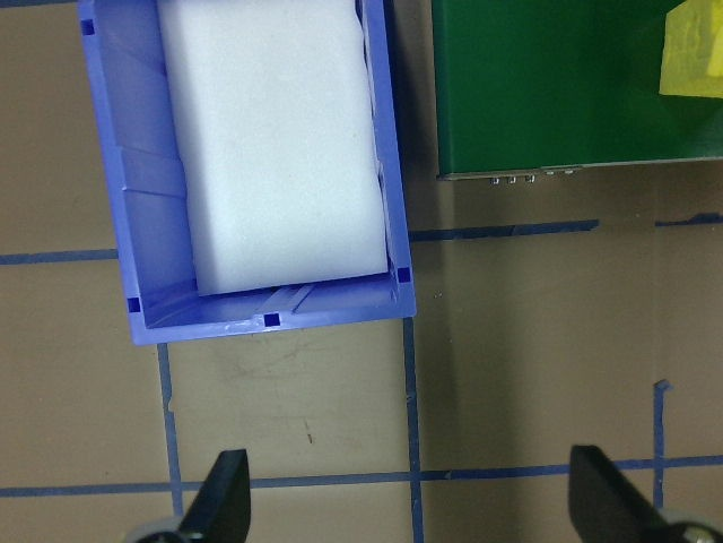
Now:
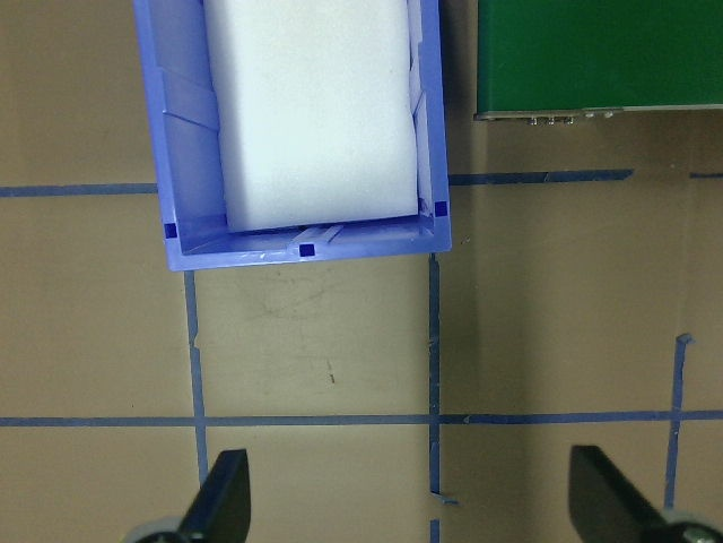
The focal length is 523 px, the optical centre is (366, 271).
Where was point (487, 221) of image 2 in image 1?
[458, 275]
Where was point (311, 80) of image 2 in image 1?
[276, 146]
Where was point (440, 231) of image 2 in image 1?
[403, 297]
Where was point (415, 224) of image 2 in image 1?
[385, 283]
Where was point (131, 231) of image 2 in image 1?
[103, 296]
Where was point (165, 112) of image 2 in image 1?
[125, 189]
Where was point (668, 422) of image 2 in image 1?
[651, 470]
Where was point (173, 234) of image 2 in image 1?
[136, 309]
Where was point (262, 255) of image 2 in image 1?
[227, 326]
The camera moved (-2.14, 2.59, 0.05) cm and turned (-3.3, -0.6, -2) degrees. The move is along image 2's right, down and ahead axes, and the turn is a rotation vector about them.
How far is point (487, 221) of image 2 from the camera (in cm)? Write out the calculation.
Match in image 1: (458, 275)
Lens distortion: small
Without the rotation = (458, 275) rotated by (3.3, 0.6, 2) degrees = (464, 248)
Disparity in y = 248 - 221 = 27 px
Pixels from centre = 248 - 271 = -23 px
Depth = (focal length * move down - pixels from centre * move ahead) / disparity = (523 * 2.59 - (-23) * 0.05) / 27 = (1354.57 - (-1.15)) / 27 = 1355.72 / 27 = 50.2 cm
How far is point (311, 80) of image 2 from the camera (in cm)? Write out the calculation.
Match in image 1: (276, 146)
Lens distortion: small
Without the rotation = (276, 146) rotated by (3.3, 0.6, 2) degrees = (285, 111)
Disparity in y = 111 - 80 = 31 px
Pixels from centre = 111 - 271 = -160 px
Depth = (focal length * move down - pixels from centre * move ahead) / disparity = (523 * 2.59 - (-160) * 0.05) / 31 = (1354.57 - (-8)) / 31 = 1362.57 / 31 = 44.0 cm
